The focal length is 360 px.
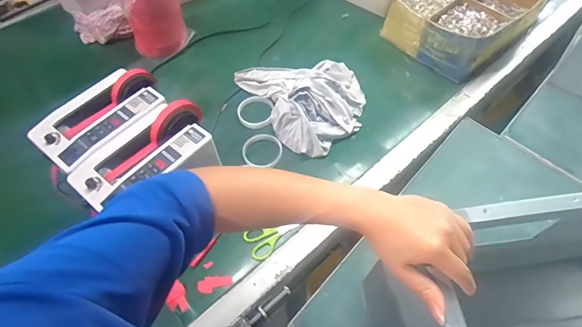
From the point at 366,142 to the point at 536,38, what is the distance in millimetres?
601

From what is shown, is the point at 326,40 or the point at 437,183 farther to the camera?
the point at 326,40

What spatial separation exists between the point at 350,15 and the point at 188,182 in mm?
842

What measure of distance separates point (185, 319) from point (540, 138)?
2.609 feet

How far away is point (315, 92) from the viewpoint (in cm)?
74.7

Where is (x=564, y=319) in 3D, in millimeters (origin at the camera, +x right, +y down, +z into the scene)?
(446, 255, 578)

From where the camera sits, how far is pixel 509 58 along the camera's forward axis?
35.61 inches

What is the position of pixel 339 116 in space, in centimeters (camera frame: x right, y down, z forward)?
(10.5, -10.1, 76.9)

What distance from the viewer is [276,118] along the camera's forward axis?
75.6 centimetres

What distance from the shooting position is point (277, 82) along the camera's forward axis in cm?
84.2

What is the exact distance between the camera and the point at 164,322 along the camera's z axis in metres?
0.590

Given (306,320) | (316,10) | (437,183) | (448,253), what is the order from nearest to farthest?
(448,253)
(306,320)
(437,183)
(316,10)

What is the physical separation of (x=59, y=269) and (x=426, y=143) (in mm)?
689

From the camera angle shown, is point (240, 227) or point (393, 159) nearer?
point (240, 227)

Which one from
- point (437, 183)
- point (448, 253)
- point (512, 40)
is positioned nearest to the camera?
point (448, 253)

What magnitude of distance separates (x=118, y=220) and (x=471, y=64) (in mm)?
825

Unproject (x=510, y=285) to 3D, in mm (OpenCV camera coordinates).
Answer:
(369, 206, 597)

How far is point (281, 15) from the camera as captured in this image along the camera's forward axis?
1.016m

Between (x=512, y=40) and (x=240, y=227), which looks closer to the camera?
(x=240, y=227)

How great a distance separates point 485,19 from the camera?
0.820 metres

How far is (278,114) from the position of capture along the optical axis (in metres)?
0.754

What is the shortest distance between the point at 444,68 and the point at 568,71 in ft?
0.823

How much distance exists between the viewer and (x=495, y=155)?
0.754 m
